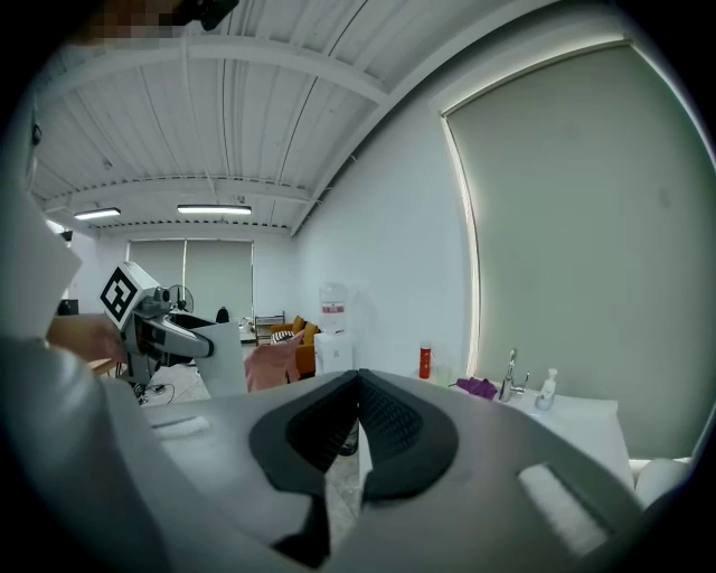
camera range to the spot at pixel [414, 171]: 1.0 m
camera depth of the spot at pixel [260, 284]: 3.9 m
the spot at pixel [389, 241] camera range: 1.2 m
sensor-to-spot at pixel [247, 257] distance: 3.9 m
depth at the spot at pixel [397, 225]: 1.2 m
